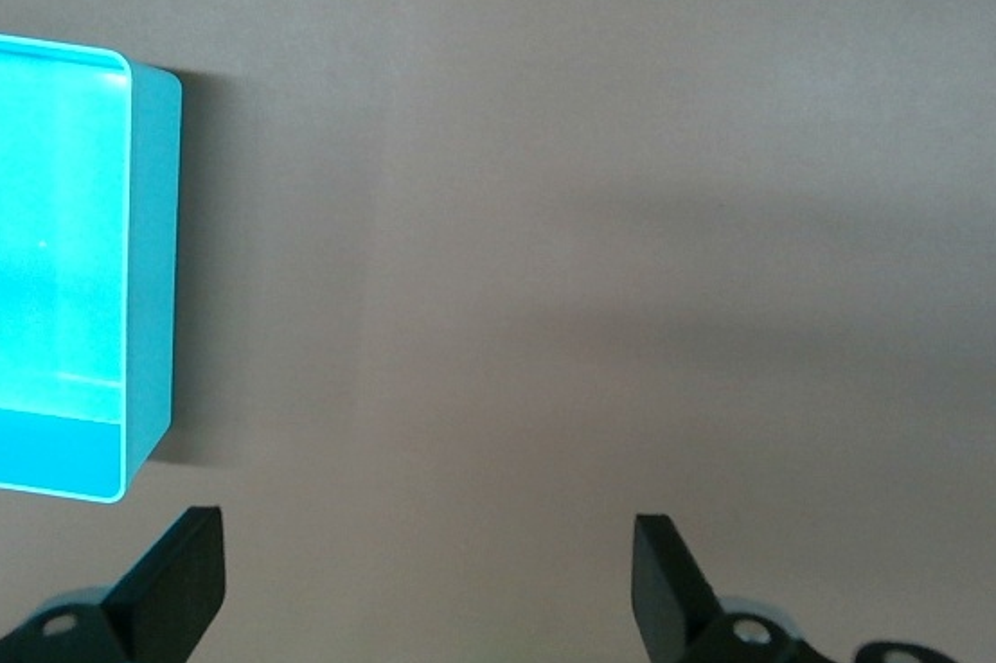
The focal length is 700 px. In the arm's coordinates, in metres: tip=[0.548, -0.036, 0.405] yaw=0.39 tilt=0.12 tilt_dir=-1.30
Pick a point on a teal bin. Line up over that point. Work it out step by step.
Teal bin: pixel (153, 265)
Spot straight below the gripper: (467, 265)
Gap right in the picture ≈ -0.233 m
Gap up in the picture ≈ 0.012 m
Picture right, in the arm's axes = (cos(yaw), sin(yaw)) = (cos(0.39), sin(0.39)) = (0.925, 0.380)
Picture up, in the arm's axes = (-sin(yaw), cos(yaw)) = (-0.380, 0.925)
Move = gap right × picture right + gap up × picture up = -0.233 × (0.925, 0.380) + 0.012 × (-0.380, 0.925) = (-0.220, -0.077) m
Target = tip + move = (0.548, -0.036) + (-0.220, -0.077) = (0.328, -0.113) m
Distance to move = √((-0.220)² + (-0.077)²) = 0.233 m
Lined up to begin with (within 0.02 m)? 0.233 ≥ 0.02, so no
